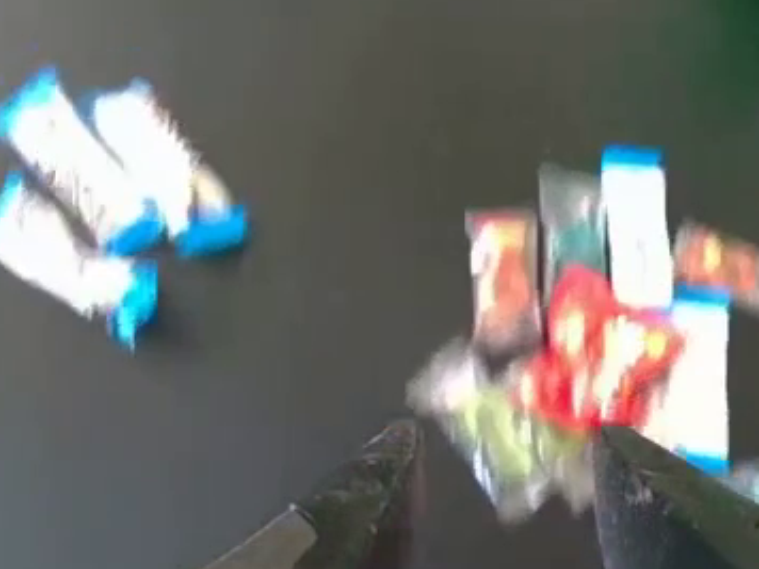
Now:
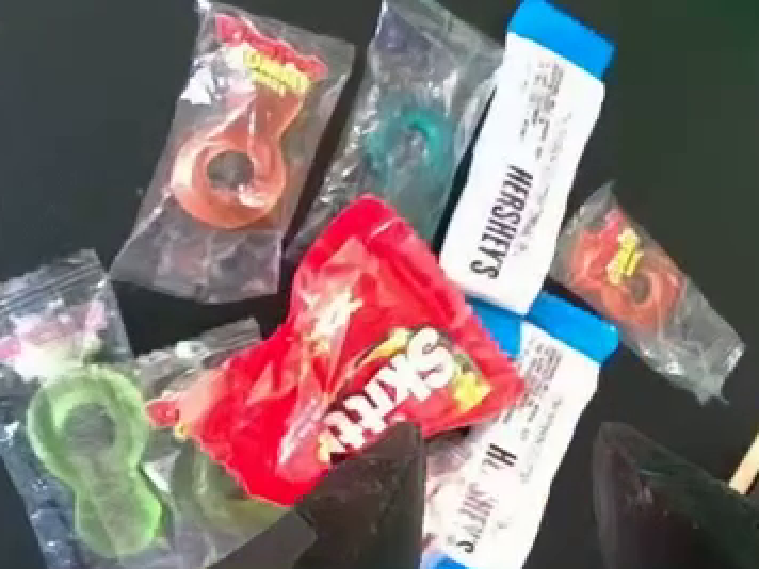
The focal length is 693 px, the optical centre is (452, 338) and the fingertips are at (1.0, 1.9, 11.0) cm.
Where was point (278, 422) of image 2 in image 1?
[568, 391]
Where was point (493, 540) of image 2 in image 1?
[702, 430]
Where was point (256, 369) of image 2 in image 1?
[548, 370]
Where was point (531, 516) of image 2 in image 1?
[721, 412]
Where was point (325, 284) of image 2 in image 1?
[564, 321]
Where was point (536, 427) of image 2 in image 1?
[702, 361]
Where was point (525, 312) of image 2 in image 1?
[669, 303]
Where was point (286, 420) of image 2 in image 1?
[571, 390]
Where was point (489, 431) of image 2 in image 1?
[675, 371]
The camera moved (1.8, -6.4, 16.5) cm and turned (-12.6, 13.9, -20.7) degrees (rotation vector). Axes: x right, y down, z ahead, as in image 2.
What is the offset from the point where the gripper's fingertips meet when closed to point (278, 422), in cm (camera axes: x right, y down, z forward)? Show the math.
In image 1: (568, 391)
Lens distortion: small
With the camera's turn undone = (568, 391) rotated by (12.6, -13.9, 20.7) degrees = (403, 248)
Disparity in y = 248 − 422 = -174 px
Pixels from centre = 248 − 338 = -90 px
Depth = (focal length × move down − pixels from centre × move ahead) / disparity = (693 × (-6.4) − (-90) × 16.5) / (-174) = (-4435.2 − (-1485)) / (-174) = -2950.2 / (-174) = 17.0 cm
Right of the camera = (x − centre x) × depth / focal length = (278 − 452) × 17.0 / 693 = -4.3 cm
Down from the camera = (y − centre y) × depth / focal length = (422 − 338) × 17.0 / 693 = 2.1 cm
Offset = (right, down, depth) − fingertips = (-4.3, 2.1, 17.0) − (1.0, 1.9, 11.0) = (-5.3, 0.2, 6.0) cm
Would closing now pinch that exact spot? no
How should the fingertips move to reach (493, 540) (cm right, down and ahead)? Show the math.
In image 1: (702, 430)
Lens distortion: small
With the camera's turn undone = (702, 430) rotated by (12.6, -13.9, 20.7) degrees = (506, 327)
Disparity in y = 327 − 540 = -213 px
Pixels from centre = 327 − 338 = -11 px
Depth = (focal length × move down − pixels from centre × move ahead) / disparity = (693 × (-6.4) − (-11) × 16.5) / (-213) = (-4435.2 − (-181.5)) / (-213) = -4253.7 / (-213) = 20.0 cm
Right of the camera = (x − centre x) × depth / focal length = (493 − 452) × 20.0 / 693 = 1.2 cm
Down from the camera = (y − centre y) × depth / focal length = (540 − 338) × 20.0 / 693 = 5.8 cm
Offset = (right, down, depth) − fingertips = (1.2, 5.8, 20.0) − (1.0, 1.9, 11.0) = (0.2, 3.9, 9.0) cm
Would closing now pinch that exact spot? no
